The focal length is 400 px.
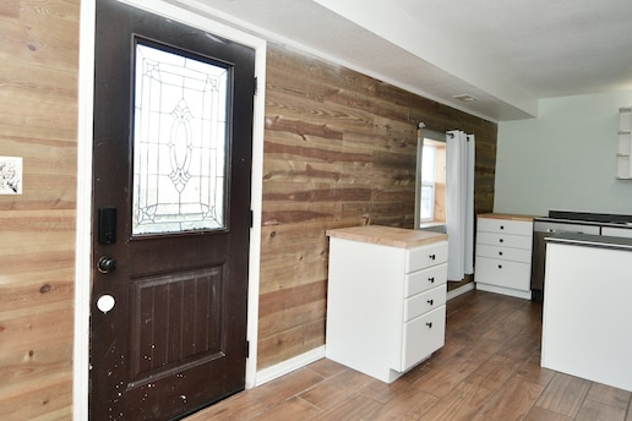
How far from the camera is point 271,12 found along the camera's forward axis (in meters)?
2.18

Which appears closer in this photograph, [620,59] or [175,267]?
[175,267]

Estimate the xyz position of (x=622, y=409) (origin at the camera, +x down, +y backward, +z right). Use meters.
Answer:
(1.20, -2.55, 1.85)

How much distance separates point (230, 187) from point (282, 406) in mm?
1331

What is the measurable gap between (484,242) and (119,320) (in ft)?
14.8

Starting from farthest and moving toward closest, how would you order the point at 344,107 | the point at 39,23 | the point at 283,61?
the point at 344,107 → the point at 283,61 → the point at 39,23

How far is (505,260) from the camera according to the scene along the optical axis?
504 centimetres

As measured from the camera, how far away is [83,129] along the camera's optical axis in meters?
1.71

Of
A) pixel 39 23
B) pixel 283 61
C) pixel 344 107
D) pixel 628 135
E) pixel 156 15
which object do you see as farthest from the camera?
pixel 628 135

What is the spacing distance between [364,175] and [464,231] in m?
1.81

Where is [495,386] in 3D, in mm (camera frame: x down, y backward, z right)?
(1171, -2762, 1192)

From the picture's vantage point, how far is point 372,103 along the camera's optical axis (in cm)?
345

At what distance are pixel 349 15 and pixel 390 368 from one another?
225 centimetres

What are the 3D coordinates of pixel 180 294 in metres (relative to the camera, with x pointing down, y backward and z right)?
(0.45, -2.14, -0.74)

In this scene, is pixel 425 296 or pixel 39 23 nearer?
pixel 39 23

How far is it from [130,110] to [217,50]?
64 cm

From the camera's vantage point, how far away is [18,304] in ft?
5.18

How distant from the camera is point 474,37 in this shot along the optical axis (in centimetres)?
322

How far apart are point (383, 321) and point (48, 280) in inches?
79.0

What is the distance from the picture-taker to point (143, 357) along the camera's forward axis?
2.00 metres

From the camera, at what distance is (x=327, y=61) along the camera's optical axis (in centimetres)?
296

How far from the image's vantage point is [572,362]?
3.00 metres

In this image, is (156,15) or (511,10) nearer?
(156,15)
